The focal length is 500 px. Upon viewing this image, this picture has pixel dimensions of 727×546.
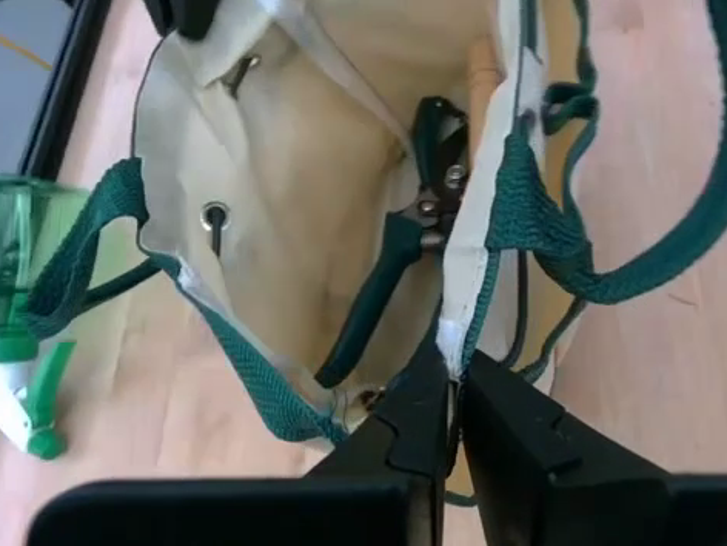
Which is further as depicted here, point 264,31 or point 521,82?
point 264,31

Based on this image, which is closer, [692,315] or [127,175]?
[127,175]

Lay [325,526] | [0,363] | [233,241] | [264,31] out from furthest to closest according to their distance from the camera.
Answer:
[0,363], [264,31], [233,241], [325,526]

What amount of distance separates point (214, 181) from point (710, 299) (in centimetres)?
20.3

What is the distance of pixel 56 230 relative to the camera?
332mm

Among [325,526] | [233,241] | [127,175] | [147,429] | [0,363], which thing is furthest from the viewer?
[0,363]

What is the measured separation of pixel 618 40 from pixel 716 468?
0.712 feet

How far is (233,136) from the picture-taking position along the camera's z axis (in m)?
0.191

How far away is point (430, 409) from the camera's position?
0.075m

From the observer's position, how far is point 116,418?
308 mm

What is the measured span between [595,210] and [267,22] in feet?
0.548

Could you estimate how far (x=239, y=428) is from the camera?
271mm

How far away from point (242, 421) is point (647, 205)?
231 millimetres

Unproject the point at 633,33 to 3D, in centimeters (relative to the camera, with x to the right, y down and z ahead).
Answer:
(14.6, -13.0, 25.9)

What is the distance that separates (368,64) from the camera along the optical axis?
0.729 feet

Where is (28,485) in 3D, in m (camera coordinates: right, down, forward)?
(-0.205, 0.130, 0.317)

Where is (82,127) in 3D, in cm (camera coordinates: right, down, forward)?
(-23.6, -12.2, 43.8)

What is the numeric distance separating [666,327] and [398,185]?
139 millimetres

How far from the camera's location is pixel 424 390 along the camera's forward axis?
82 millimetres

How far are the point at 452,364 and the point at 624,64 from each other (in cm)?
23.8

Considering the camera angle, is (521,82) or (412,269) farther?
(412,269)

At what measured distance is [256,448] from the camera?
262mm

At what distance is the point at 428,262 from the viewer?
0.226 meters
